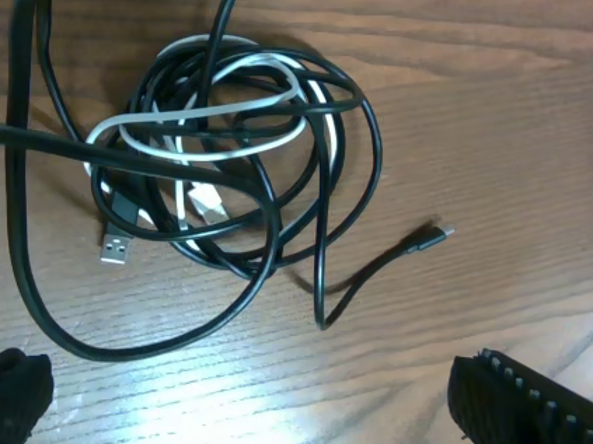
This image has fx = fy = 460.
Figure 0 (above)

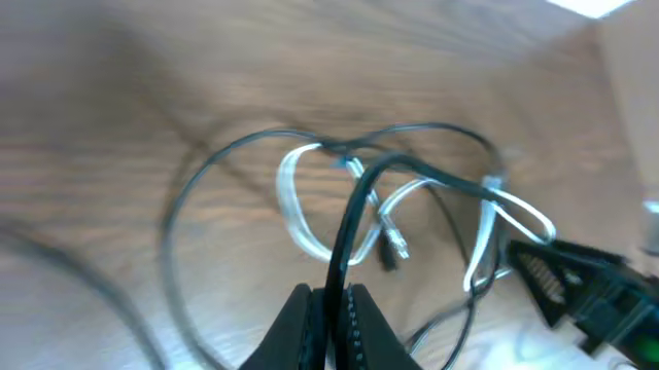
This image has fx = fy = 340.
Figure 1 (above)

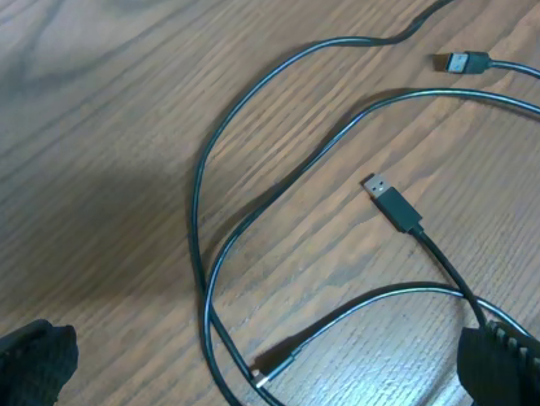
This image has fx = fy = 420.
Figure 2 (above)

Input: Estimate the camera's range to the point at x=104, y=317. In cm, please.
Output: 24.0 cm
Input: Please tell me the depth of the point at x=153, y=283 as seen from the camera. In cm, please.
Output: 24.6 cm
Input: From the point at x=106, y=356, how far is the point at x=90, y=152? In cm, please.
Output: 12.3 cm
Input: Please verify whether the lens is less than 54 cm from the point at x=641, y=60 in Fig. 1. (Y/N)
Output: N
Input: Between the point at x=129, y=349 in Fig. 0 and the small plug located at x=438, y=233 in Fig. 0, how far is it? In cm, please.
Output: 19.2 cm
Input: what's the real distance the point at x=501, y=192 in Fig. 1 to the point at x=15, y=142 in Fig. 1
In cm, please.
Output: 49.6 cm
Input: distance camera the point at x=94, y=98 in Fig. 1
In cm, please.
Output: 23.2 cm
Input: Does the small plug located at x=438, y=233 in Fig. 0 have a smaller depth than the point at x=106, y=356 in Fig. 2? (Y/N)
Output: N
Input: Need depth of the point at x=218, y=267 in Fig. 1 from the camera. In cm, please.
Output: 25.2 cm
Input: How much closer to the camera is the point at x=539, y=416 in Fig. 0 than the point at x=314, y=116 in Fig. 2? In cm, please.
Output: 20.6 cm
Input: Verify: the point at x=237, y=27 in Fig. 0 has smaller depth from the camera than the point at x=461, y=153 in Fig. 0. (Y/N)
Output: Y
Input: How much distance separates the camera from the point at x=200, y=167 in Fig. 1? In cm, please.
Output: 26.0 cm
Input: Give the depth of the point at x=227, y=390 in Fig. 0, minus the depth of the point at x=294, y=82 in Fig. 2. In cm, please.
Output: -4.0 cm
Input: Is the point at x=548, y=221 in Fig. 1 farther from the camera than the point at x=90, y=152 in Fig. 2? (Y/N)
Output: Y
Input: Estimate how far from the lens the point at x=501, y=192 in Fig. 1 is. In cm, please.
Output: 45.5 cm
